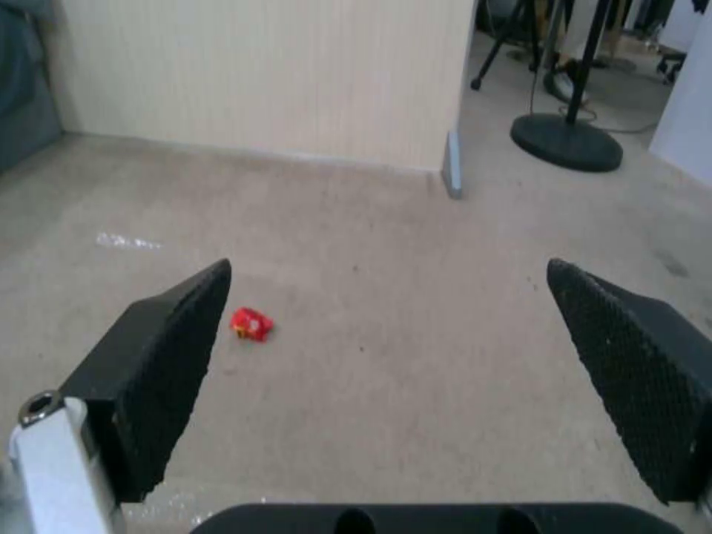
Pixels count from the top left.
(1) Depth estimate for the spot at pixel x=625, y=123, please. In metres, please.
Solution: 1.667 m
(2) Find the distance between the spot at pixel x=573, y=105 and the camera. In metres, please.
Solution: 1.429 m
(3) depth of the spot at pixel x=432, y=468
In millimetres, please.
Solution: 474 mm
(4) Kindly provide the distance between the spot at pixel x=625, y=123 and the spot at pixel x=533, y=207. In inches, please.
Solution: 41.6 in
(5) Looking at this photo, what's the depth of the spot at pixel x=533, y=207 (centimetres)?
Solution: 101.7 cm
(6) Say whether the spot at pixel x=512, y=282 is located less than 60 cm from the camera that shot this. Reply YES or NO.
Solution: NO
